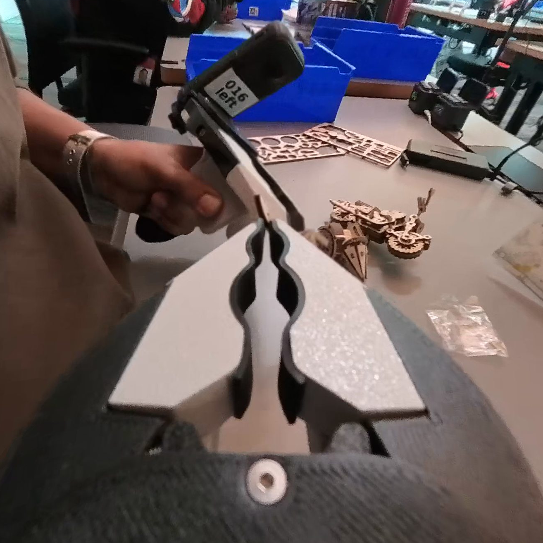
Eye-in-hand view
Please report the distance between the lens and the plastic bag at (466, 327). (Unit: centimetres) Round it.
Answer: 31 cm
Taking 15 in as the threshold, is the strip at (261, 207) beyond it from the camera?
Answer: no
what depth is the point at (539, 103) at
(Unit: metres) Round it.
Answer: 2.89 m
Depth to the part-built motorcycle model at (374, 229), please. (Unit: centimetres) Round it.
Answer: 36 cm
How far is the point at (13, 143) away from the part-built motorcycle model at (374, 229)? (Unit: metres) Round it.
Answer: 0.32 m
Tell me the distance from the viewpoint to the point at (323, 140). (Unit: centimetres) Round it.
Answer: 58 cm
